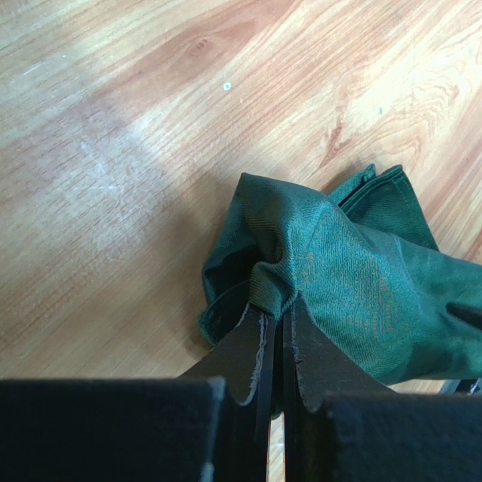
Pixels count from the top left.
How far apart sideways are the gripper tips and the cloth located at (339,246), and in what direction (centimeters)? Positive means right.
+2

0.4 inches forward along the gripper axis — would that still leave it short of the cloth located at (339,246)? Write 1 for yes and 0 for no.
1

